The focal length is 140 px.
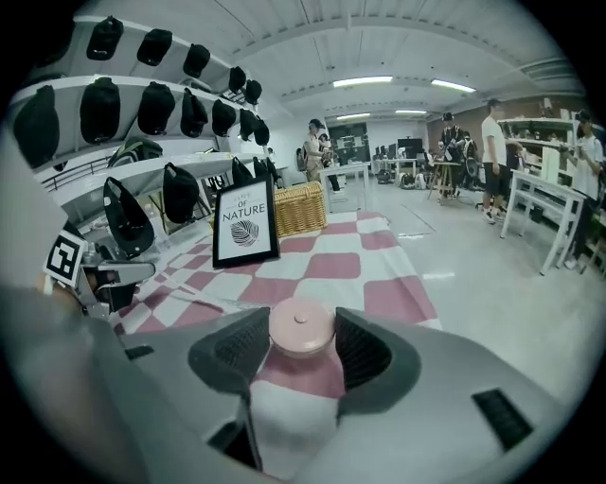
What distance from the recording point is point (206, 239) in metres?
0.480

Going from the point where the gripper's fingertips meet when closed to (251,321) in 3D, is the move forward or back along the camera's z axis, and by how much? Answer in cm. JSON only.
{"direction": "back", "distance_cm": 2.0}

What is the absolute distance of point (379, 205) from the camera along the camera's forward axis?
226.0 cm

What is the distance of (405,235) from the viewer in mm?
1334

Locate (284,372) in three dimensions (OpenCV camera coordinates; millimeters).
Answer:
(-15, 116, 98)

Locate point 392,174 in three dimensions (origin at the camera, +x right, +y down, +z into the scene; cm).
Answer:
(272.0, -200.9, 365.0)

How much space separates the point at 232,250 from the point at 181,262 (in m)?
0.234

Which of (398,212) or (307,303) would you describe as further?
(398,212)

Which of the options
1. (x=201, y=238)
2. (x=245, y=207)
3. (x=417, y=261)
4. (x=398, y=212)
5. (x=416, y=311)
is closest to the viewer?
(x=416, y=311)

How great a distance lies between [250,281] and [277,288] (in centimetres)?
5.7

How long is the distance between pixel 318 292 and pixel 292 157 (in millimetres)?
4889

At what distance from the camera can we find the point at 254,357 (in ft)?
0.277

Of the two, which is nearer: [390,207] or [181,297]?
[181,297]

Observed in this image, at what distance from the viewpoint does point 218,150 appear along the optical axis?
1285 millimetres

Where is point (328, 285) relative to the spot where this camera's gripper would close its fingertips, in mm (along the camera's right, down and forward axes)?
(42, 6, 78)

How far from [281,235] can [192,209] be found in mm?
489

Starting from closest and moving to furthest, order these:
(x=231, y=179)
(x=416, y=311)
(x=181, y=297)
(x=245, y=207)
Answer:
(x=416, y=311) < (x=181, y=297) < (x=245, y=207) < (x=231, y=179)

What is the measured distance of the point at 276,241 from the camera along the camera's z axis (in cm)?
27.1

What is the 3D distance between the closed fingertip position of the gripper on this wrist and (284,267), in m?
0.138

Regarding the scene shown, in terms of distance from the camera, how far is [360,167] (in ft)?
4.651

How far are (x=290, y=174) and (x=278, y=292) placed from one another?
4.821 m

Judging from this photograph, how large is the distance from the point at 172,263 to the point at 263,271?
367 mm

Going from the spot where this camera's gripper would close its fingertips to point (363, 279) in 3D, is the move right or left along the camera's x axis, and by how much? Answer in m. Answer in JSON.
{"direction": "right", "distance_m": 0.088}

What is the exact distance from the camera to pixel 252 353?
0.083 meters

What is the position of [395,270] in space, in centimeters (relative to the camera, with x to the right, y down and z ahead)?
(12.9, 4.2, 17.5)

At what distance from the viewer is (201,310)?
17.9cm

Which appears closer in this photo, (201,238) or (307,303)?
(307,303)
